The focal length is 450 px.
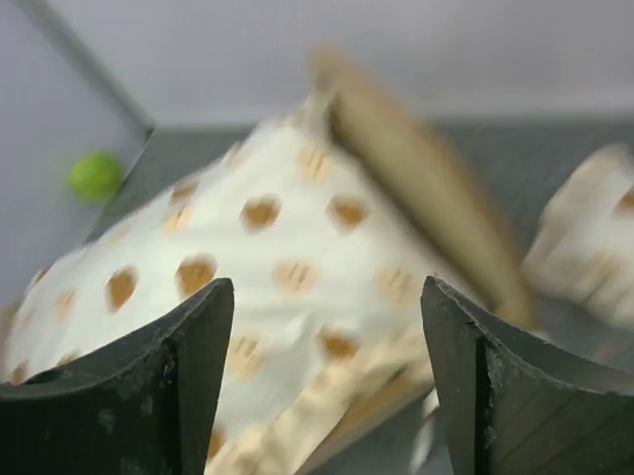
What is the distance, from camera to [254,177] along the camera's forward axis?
0.44m

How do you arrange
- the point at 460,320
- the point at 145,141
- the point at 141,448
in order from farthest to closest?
the point at 145,141 → the point at 460,320 → the point at 141,448

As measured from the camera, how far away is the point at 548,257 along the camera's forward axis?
1.583 feet

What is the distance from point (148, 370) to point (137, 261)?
0.36 metres

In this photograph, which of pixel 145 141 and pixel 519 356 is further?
pixel 145 141

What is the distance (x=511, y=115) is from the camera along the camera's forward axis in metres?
0.64

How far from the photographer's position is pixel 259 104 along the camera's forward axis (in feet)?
2.82

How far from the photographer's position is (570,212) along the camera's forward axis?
19.31 inches

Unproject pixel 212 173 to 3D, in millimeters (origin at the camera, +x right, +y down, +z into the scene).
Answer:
(-108, -67, 472)

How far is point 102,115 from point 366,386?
0.85m

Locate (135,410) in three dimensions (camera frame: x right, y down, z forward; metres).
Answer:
(-0.030, 0.029, 0.076)

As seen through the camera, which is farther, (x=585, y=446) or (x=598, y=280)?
(x=598, y=280)

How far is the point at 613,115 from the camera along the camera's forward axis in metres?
0.57

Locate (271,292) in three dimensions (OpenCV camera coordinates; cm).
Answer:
(-3.6, 4.4, 36.9)

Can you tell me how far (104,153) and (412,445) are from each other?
2.535 ft

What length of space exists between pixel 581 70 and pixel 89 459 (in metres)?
0.70

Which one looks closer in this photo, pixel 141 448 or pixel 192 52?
pixel 141 448

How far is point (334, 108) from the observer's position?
0.49 meters

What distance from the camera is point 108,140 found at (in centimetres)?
96.8

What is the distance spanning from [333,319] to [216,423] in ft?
0.41

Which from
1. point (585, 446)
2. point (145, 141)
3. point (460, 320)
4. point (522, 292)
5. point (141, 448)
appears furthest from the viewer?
point (145, 141)

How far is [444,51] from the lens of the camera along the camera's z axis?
0.63 metres

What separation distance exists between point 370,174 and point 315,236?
0.12m
